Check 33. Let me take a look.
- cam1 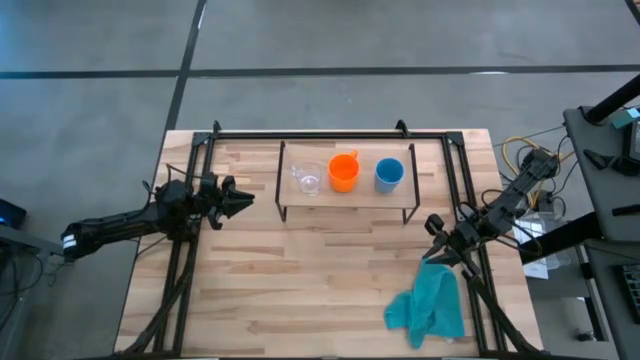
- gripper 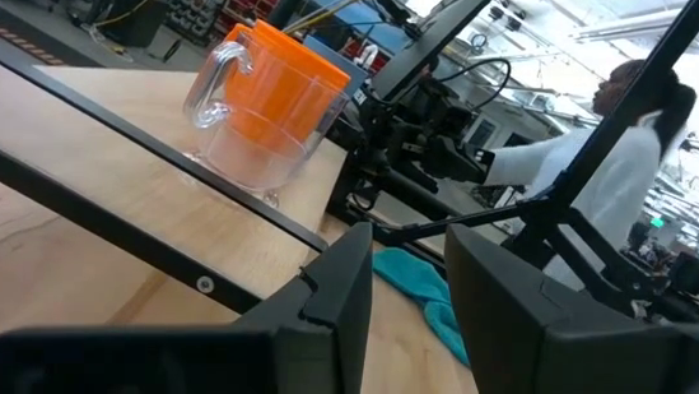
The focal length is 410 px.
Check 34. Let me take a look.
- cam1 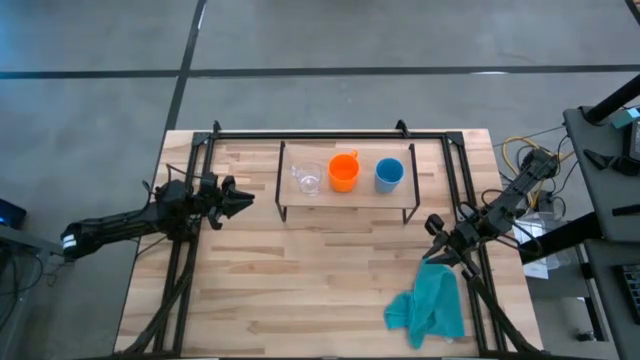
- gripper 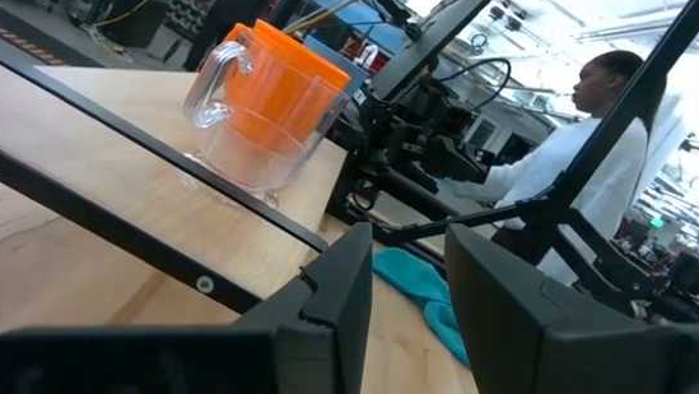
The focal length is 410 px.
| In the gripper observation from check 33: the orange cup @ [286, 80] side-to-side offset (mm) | left 72 |
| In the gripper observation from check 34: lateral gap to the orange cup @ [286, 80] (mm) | left 73 |
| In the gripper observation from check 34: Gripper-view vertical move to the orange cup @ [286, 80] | up |
